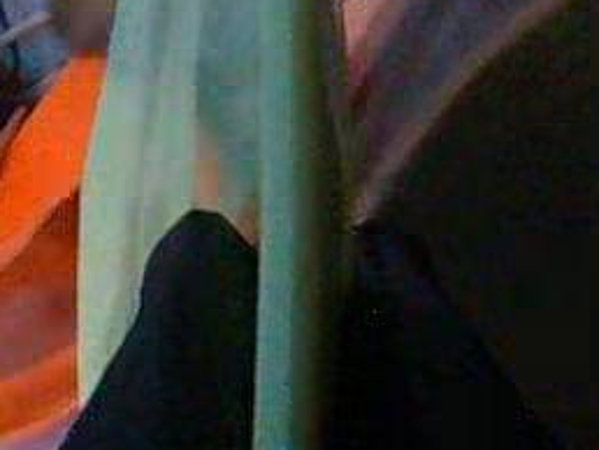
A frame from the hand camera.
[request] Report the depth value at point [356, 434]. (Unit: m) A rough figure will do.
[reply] Point [356, 434] sits about 0.07 m away.
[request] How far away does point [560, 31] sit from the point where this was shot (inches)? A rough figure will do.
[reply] 12 in or so.
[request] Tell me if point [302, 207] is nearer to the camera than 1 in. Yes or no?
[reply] No.
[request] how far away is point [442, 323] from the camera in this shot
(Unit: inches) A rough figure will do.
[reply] I'd estimate 3 in.
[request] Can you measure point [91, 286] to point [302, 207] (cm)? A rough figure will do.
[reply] My estimate is 11 cm.
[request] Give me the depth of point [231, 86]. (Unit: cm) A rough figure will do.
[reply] Looks like 13 cm.
